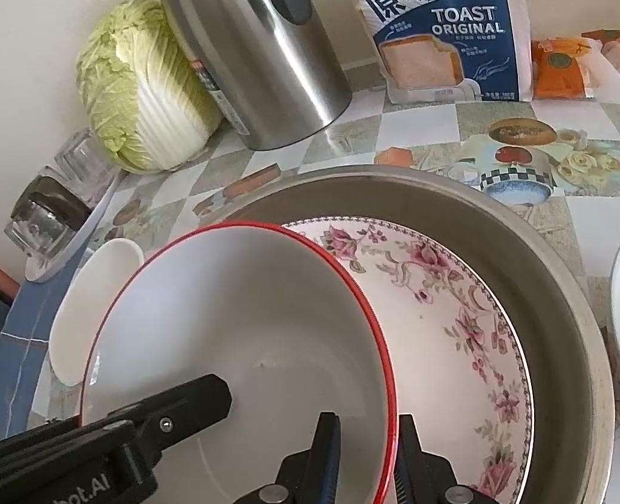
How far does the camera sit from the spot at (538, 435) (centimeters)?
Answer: 9.0 centimeters.
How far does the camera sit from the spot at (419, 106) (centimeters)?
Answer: 30.9 centimeters.
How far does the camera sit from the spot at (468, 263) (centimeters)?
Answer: 14.5 centimeters.
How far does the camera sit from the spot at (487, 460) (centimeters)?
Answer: 10.0 centimeters.
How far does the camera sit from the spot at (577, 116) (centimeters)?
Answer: 23.1 centimeters.
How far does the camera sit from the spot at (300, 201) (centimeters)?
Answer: 19.8 centimeters.
